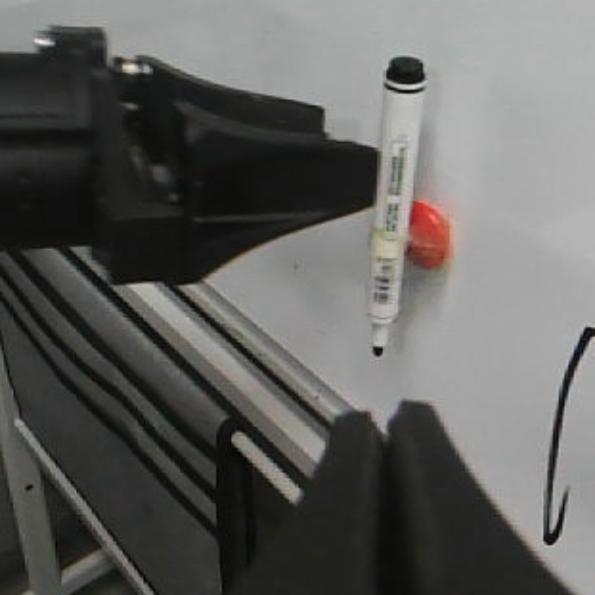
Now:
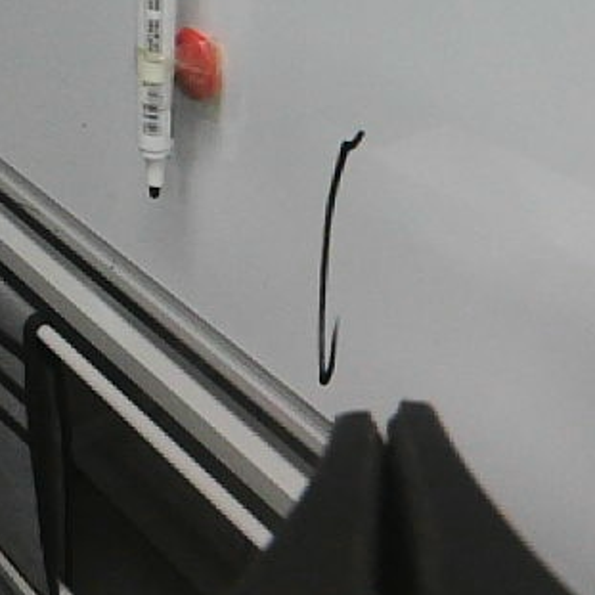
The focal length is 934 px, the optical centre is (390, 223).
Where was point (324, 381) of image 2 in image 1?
[549, 541]
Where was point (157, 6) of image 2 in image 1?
[397, 192]
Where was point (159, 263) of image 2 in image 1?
[370, 401]
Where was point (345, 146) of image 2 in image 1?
[588, 331]
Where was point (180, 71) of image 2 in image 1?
[414, 247]
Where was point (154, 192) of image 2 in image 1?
[377, 351]
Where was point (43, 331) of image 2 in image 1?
[236, 438]
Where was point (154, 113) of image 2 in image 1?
[385, 285]
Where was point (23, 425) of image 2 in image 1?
[212, 521]
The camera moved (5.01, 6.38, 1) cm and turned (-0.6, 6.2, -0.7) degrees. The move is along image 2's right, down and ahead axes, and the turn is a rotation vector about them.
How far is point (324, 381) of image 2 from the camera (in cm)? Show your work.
Match in image 1: (549, 541)
Lens distortion: small
Corrected for the turn = (549, 541) rotated by (0.6, -6.2, 0.7) degrees = (442, 528)
Shift in y = 528 - 381 = 147 px
Pixels from centre = 528 - 223 = 305 px
Depth = (focal length · move down - pixels from centre · move ahead) / shift = (934 · 6.38 - 305 · 1) / 147 = (5958.92 - 305) / 147 = 5653.92 / 147 = 38.5 cm
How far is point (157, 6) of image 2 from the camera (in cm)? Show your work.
Match in image 1: (397, 192)
Lens distortion: small
Corrected for the turn = (397, 192) rotated by (0.6, -6.2, 0.7) degrees = (296, 181)
Shift in y = 181 - 6 = 175 px
Pixels from centre = 181 - 223 = -42 px
Depth = (focal length · move down - pixels from centre · move ahead) / shift = (934 · 6.38 - (-42) · 1) / 175 = (5958.92 - (-42)) / 175 = 6000.92 / 175 = 34.3 cm
